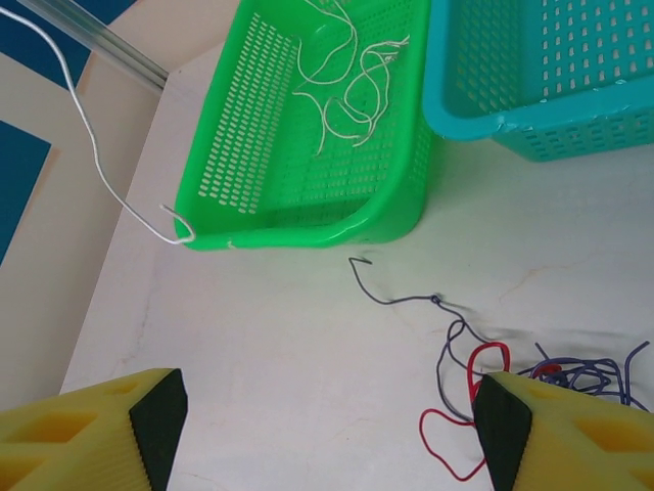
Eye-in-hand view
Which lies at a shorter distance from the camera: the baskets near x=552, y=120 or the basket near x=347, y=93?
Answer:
baskets
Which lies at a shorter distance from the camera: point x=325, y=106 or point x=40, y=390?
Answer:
point x=325, y=106
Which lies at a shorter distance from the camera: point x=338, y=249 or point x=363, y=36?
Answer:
point x=338, y=249
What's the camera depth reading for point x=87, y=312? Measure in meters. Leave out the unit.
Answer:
0.739
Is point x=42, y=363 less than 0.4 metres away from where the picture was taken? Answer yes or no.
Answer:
no
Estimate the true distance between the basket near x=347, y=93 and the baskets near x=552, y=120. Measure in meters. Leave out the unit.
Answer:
0.287
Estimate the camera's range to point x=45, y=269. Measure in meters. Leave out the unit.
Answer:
0.688
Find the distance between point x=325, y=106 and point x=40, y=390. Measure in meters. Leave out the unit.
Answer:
0.666
